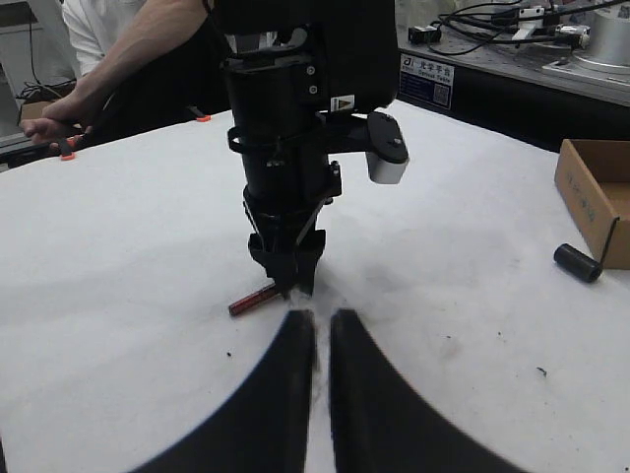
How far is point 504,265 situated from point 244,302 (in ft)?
0.73

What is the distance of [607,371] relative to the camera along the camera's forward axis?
32.0 centimetres

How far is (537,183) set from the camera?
52.6 cm

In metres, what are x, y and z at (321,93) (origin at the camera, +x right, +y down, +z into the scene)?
(0.001, -0.072, 0.285)

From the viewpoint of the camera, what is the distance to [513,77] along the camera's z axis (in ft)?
2.16

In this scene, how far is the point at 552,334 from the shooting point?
34.8 cm

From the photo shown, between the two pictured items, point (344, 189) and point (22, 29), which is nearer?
point (344, 189)

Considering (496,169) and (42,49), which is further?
(42,49)

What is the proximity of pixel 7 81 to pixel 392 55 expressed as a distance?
114.44 inches

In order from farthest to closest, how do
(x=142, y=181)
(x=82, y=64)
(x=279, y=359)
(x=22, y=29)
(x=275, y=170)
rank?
1. (x=22, y=29)
2. (x=82, y=64)
3. (x=142, y=181)
4. (x=275, y=170)
5. (x=279, y=359)

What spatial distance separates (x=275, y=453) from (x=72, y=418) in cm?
30.6

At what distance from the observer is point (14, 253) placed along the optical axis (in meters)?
0.46

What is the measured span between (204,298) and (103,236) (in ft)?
0.51

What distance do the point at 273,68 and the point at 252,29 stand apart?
2.4cm

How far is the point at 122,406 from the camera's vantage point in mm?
313

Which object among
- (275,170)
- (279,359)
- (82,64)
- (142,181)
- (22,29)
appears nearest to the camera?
(279,359)

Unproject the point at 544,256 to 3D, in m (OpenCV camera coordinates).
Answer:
(0.196, 0.037, 0.422)

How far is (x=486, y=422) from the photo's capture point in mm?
292

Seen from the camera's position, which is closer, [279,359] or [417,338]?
[279,359]

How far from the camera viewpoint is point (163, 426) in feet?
0.98

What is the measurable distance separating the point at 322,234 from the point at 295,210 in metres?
0.06

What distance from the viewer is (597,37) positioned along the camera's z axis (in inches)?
24.40

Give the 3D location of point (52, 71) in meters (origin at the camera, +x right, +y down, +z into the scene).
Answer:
(-1.408, -0.753, 2.550)
